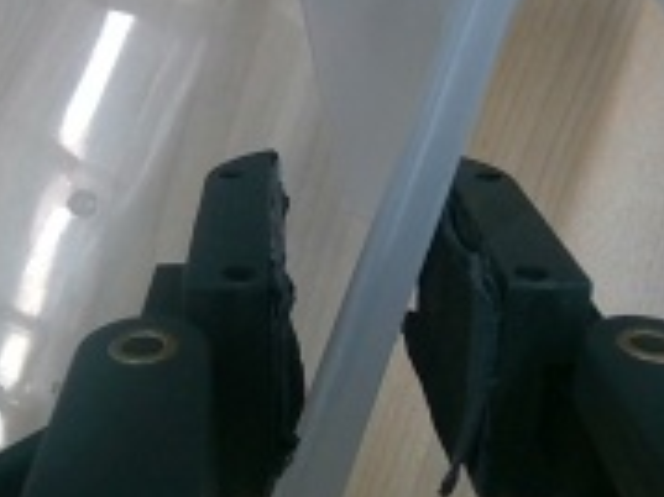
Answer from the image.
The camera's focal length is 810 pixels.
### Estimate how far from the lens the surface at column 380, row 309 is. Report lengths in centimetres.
About 9.0 centimetres

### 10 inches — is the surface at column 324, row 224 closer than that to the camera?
Yes

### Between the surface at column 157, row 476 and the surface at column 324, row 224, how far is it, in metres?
About 0.114 metres

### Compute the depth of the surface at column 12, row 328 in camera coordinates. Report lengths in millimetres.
About 170 millimetres

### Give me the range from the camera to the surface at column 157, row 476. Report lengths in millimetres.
About 61 millimetres

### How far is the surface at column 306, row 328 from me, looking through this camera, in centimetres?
About 16.8 centimetres

